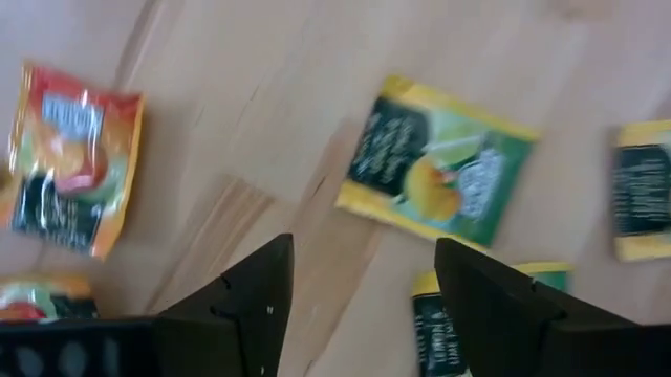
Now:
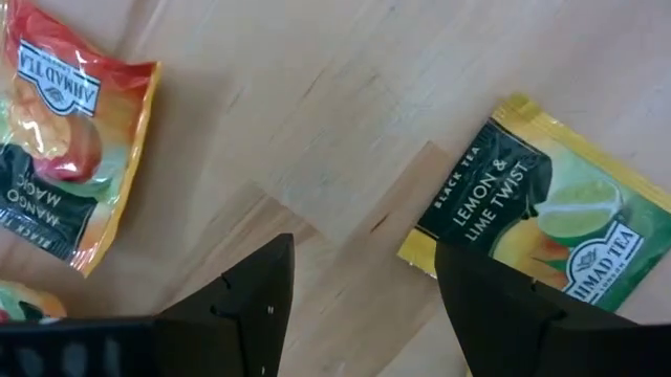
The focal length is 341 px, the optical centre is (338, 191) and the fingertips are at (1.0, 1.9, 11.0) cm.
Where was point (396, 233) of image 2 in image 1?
[334, 187]
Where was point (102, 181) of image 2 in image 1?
[108, 187]
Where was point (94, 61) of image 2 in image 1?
[98, 99]
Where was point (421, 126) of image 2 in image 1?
[336, 107]
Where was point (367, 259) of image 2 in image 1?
[316, 212]
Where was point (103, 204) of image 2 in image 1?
[111, 204]
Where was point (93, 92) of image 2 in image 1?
[99, 122]
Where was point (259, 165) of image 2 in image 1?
[225, 157]
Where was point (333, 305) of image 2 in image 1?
[301, 255]
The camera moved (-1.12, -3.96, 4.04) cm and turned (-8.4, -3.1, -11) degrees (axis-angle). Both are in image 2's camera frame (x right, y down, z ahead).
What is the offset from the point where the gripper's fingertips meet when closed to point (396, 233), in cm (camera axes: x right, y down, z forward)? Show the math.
Match in image 1: (334, 187)
Lens distortion: small
With the camera's turn undone = (334, 187) rotated by (8.4, 3.1, 11) degrees = (358, 138)
Disparity in y = 138 - 233 = -95 px
Pixels from centre = 138 - 191 = -53 px
Depth = (focal length · move down - pixels from centre · move ahead) / disparity = (341 · (-3.96) - (-53) · 4.04) / (-95) = (-1350.36 - (-214.12)) / (-95) = -1136.24 / (-95) = 12.0 cm
Right of the camera = (x - centre x) · depth / focal length = (396 - 338) · 12.0 / 341 = 2.0 cm
Down from the camera = (y - centre y) · depth / focal length = (233 - 191) · 12.0 / 341 = 1.5 cm
Offset = (right, down, depth) - fingertips = (2.0, 1.5, 12.0) - (1.0, 1.9, 11.0) = (1.0, -0.4, 1.0) cm
If I closed now, would that point be between the fingertips? maybe
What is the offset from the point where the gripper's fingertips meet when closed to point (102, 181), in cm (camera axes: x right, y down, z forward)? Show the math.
Match in image 1: (108, 187)
Lens distortion: small
With the camera's turn undone = (108, 187) rotated by (8.4, 3.1, 11) degrees = (139, 96)
Disparity in y = 96 - 181 = -85 px
Pixels from centre = 96 - 191 = -95 px
Depth = (focal length · move down - pixels from centre · move ahead) / disparity = (341 · (-3.96) - (-95) · 4.04) / (-85) = (-1350.36 - (-383.8)) / (-85) = -966.56 / (-85) = 11.4 cm
Right of the camera = (x - centre x) · depth / focal length = (102 - 338) · 11.4 / 341 = -7.9 cm
Down from the camera = (y - centre y) · depth / focal length = (181 - 191) · 11.4 / 341 = -0.3 cm
Offset = (right, down, depth) - fingertips = (-7.9, -0.3, 11.4) - (1.0, 1.9, 11.0) = (-8.9, -2.2, 0.4) cm
If I closed now, would that point be between the fingertips? no
